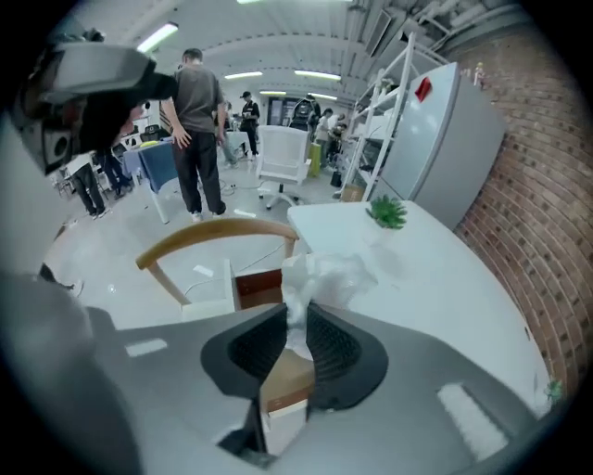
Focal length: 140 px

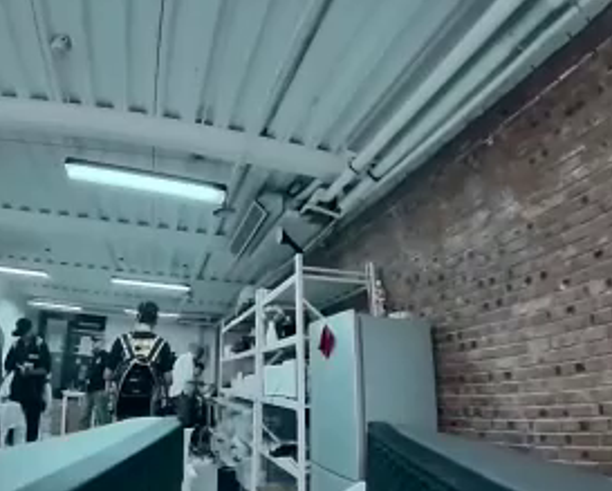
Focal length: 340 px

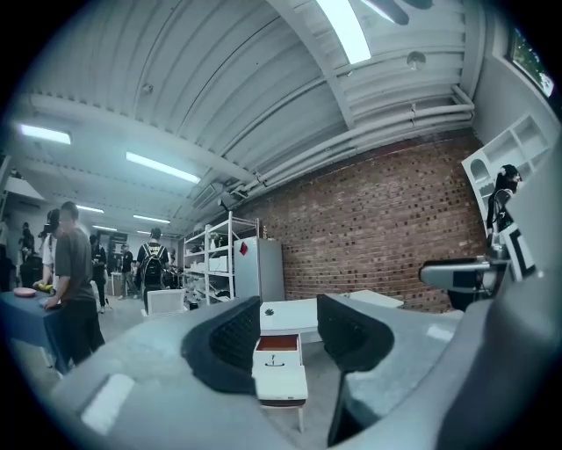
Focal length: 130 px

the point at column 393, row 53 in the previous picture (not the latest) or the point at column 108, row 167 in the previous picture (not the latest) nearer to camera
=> The point at column 393, row 53 in the previous picture (not the latest)
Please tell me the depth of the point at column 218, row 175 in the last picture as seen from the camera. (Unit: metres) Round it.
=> 2.29 m
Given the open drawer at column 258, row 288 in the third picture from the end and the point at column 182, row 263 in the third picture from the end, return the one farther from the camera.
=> The point at column 182, row 263 in the third picture from the end
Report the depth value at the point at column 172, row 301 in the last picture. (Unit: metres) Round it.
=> 1.09 m
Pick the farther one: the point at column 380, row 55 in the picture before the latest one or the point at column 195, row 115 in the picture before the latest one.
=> The point at column 195, row 115 in the picture before the latest one
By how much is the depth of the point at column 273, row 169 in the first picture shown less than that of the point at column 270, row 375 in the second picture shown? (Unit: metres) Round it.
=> 1.27 m
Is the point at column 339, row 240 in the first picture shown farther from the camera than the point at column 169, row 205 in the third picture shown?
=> No
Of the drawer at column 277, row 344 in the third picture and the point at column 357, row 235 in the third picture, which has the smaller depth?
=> The drawer at column 277, row 344 in the third picture
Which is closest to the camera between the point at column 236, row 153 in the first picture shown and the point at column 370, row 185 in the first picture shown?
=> The point at column 370, row 185 in the first picture shown
